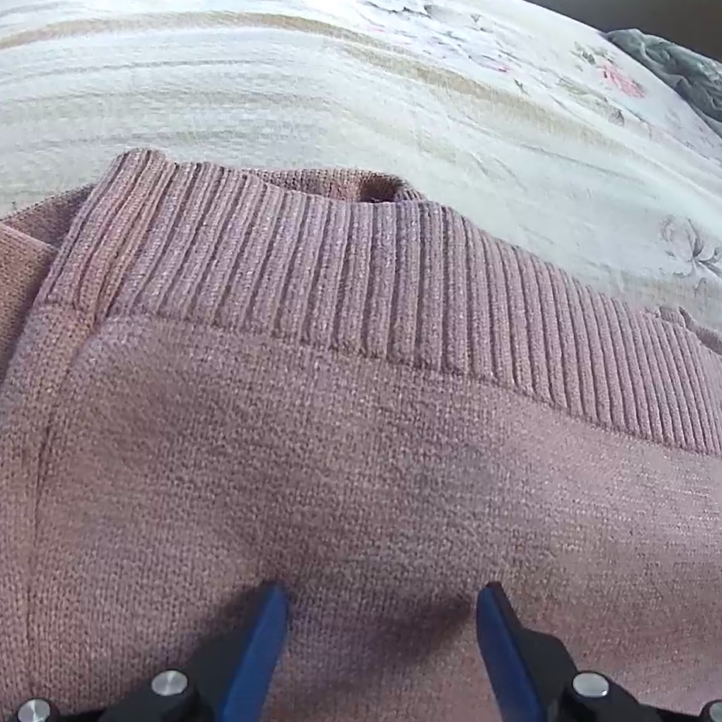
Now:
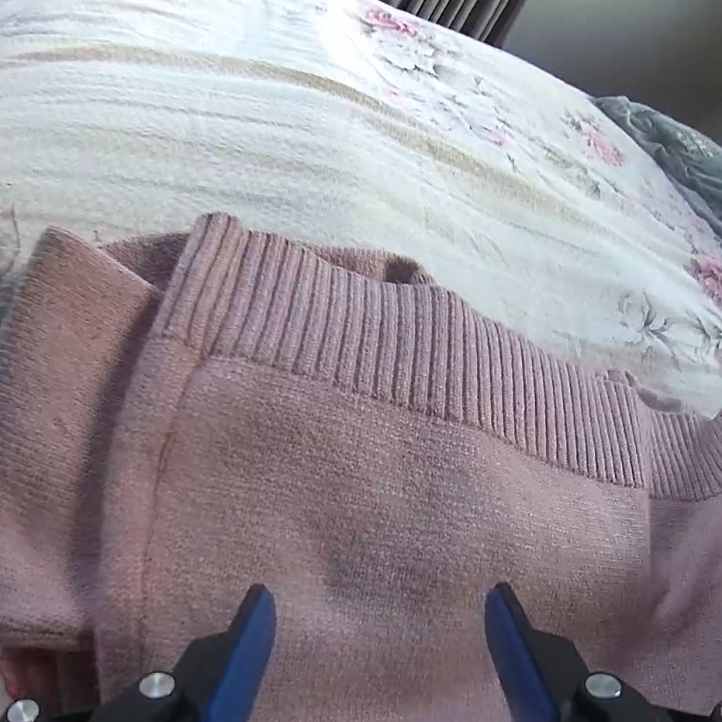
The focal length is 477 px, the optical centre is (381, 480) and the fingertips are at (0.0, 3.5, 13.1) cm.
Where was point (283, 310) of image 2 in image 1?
[207, 247]
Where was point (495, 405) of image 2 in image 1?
[518, 350]
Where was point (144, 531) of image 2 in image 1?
[25, 559]
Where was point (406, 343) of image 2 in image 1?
[383, 273]
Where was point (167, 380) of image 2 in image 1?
[46, 357]
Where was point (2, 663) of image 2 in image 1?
out of view
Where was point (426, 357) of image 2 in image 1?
[412, 288]
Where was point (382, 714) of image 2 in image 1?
out of view
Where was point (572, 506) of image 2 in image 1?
[635, 483]
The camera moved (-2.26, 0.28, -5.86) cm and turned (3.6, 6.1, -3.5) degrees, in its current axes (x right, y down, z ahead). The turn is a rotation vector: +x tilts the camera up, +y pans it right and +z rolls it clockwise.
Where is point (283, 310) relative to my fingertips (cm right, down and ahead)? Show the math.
Same point in image 1: (207, 247)
Lens distortion: too large to triangulate
Estimated depth ≈ 18.9 cm
Right of the camera ≈ -4.1 cm
Down from the camera ≈ -7.1 cm
From the fingertips = (right, down, depth) - fingertips = (-4.1, -7.1, 18.9) - (0.0, 3.5, 13.1) = (-4.1, -10.6, 5.8) cm
Would closing now pinch that exact spot? no
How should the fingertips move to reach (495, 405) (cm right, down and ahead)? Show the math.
Same point in image 1: (518, 350)
Lens distortion: small
With the camera's turn undone = (518, 350) rotated by (-3.6, -6.1, 3.5) degrees = (469, 391)
Shift in x = 469 - 495 = -26 px
Pixels from centre = 469 - 381 = 88 px
Depth = (focal length · move right - pixels from centre · move ahead) / shift = (477 · (-2.26) - 88 · (-5.86)) / (-26) = (-1078.02 - (-515.68)) / (-26) = -562.34 / (-26) = 21.6 cm
Right of the camera ≈ 5.4 cm
Down from the camera ≈ -3.5 cm
From the fingertips = (right, down, depth) - fingertips = (5.4, -3.5, 21.6) - (0.0, 3.5, 13.1) = (5.4, -7.0, 8.5) cm
Would closing now pinch that exact spot? no
